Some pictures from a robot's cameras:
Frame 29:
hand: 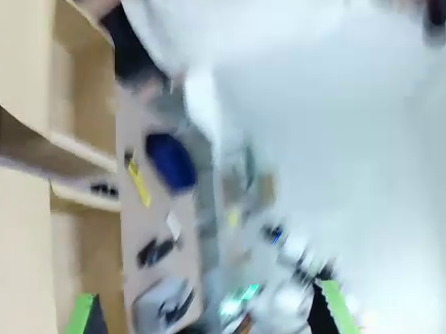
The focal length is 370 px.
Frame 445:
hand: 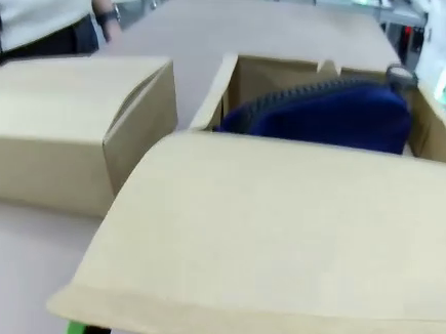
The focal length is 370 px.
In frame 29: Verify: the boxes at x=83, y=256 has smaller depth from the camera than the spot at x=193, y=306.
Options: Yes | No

Yes

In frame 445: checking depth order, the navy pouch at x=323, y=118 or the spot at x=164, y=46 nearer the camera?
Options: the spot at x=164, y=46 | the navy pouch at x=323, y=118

the navy pouch at x=323, y=118

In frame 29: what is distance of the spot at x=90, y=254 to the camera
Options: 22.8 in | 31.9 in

22.8 in

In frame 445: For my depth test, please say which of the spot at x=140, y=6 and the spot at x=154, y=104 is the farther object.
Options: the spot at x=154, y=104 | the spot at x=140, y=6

the spot at x=140, y=6

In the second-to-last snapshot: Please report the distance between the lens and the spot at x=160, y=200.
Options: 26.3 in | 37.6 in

37.6 in

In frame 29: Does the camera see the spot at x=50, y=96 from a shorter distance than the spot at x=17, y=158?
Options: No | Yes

No

